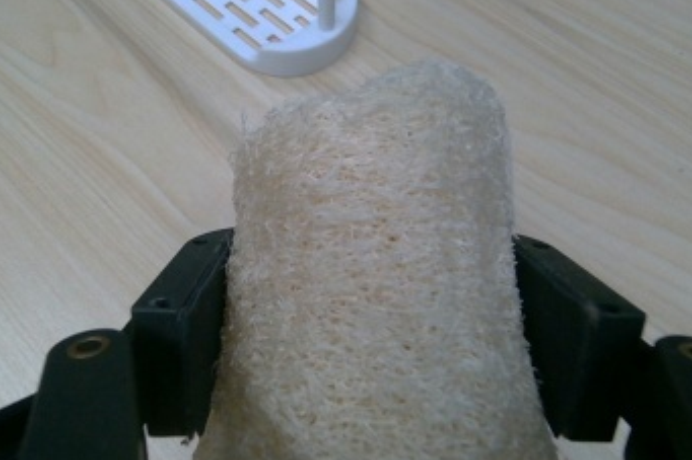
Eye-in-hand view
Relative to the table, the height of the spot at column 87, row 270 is 0.00 m.
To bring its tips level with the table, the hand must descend 0.06 m.
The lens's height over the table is 0.17 m.
